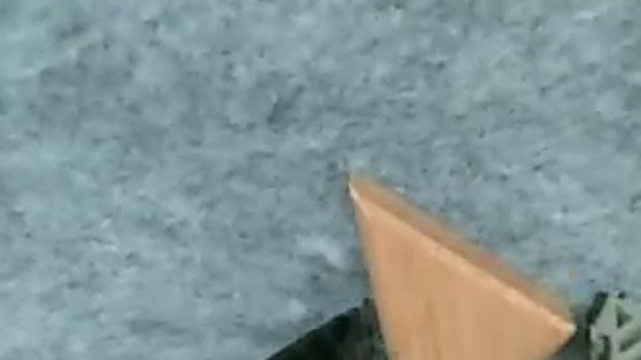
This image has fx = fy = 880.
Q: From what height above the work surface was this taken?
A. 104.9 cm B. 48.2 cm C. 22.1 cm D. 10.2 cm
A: D.
